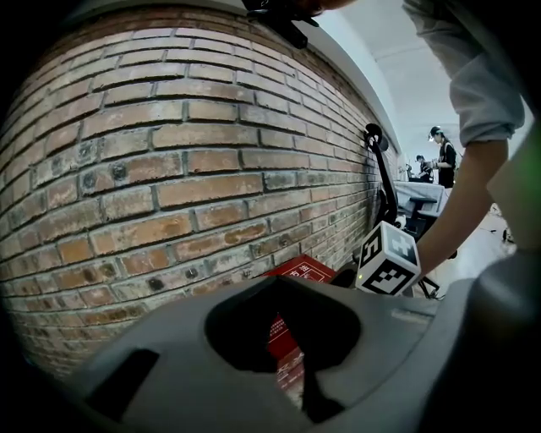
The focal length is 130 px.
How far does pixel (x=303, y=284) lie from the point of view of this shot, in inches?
3 in
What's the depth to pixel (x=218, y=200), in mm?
264 mm
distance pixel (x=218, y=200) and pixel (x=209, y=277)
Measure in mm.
188 mm
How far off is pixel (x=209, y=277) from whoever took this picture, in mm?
270 mm
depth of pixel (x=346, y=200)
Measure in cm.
60 cm
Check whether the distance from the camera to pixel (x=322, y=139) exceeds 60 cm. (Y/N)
N
